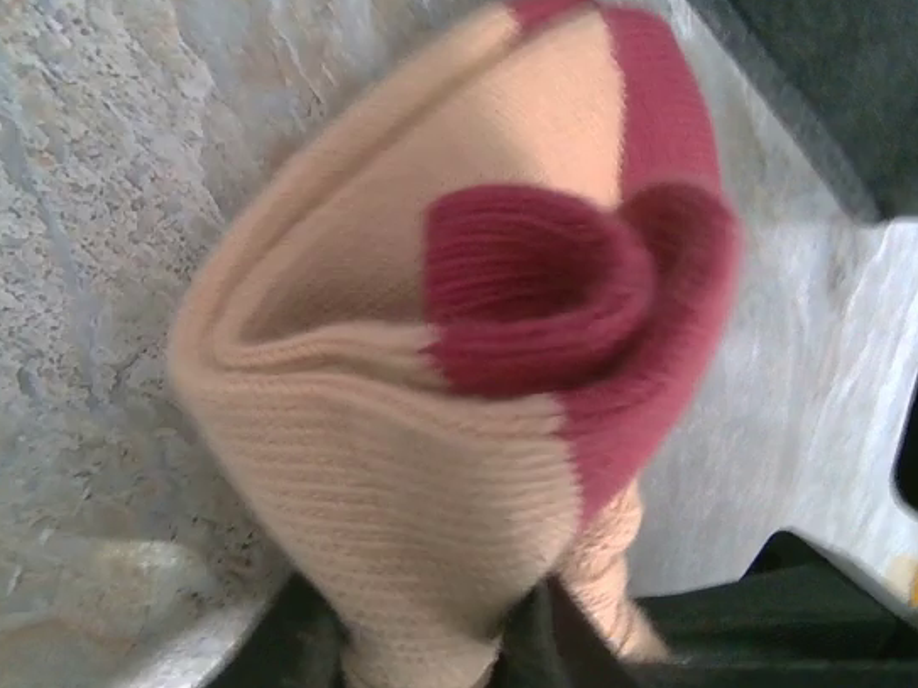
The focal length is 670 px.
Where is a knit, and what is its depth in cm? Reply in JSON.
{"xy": [438, 349], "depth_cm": 7.8}
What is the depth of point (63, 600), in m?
0.081
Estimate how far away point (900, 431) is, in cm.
34.0
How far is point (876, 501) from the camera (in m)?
0.322
